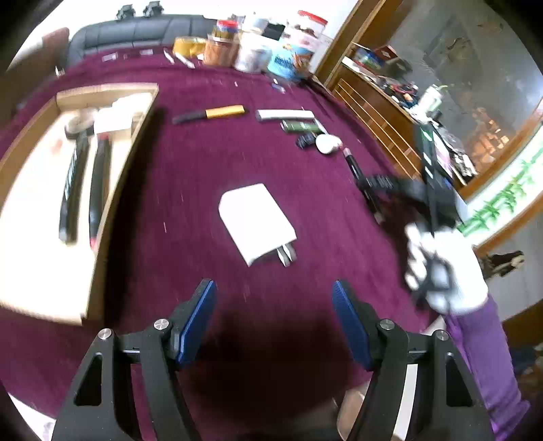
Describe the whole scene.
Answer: A table with a dark purple cloth holds a shallow box on the left, a white object in the middle, and scattered pens and small items toward the back. Two black gripper fingers reach in from the bottom, and on the right a white-gloved hand in a purple sleeve is next to a black device. Jars and containers stand at the far end, near a black chair.
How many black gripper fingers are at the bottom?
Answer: There are two black gripper fingers.
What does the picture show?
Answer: It shows a gripper's view of a purple-covered table with a white object in the middle, a shallow box on the left and various small items around.
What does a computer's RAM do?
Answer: RAM temporarily holds the data and programs a computer is currently using.
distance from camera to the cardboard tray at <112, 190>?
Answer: ~121 millimeters
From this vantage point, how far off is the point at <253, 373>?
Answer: ~130 millimeters
